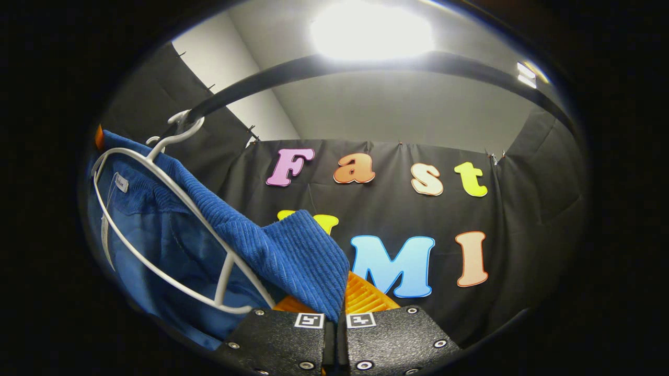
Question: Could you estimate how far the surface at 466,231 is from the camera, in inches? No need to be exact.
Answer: The camera is 23 inches from the surface at 466,231.

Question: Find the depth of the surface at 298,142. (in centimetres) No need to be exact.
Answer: Close to 110 centimetres.

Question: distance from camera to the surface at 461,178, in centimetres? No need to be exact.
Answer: That's 74 centimetres.

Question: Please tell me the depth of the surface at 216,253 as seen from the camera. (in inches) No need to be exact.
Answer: The surface at 216,253 sits about 5 inches away.

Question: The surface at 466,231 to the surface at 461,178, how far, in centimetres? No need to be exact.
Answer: Roughly 35 centimetres.

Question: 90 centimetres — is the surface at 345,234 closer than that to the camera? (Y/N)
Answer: Y

